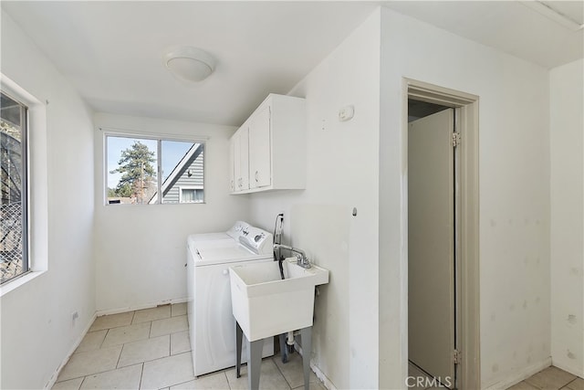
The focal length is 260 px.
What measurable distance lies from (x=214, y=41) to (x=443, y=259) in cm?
230

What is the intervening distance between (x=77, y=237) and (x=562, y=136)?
4.38 m

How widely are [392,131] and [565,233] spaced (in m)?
1.84

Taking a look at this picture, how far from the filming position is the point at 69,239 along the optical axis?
7.62 feet

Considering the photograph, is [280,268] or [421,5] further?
[280,268]

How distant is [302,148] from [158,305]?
9.41 feet

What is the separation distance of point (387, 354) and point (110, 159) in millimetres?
3636

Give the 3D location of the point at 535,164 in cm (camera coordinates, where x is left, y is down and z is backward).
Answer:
(-195, -24, -208)

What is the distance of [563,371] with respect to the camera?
2047mm

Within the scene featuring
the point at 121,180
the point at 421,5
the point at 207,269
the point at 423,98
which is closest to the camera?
the point at 421,5

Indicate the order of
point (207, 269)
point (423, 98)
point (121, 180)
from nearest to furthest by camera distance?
point (423, 98)
point (207, 269)
point (121, 180)

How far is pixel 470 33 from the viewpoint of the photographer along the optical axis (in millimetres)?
1656

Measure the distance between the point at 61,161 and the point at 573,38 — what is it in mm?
3906

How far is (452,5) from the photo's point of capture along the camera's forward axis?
141 cm

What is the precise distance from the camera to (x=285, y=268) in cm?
224

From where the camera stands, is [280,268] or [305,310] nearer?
[305,310]

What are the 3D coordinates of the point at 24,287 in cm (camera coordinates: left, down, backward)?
(164, 57, -159)

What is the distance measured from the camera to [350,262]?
1.69m

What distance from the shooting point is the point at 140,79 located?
2.29m

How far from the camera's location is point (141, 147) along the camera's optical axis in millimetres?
3432

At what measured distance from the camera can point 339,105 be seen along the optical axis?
1.79 m

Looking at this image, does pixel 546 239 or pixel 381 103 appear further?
pixel 546 239

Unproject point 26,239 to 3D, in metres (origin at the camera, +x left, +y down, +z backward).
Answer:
(1.84, 0.31, -1.80)
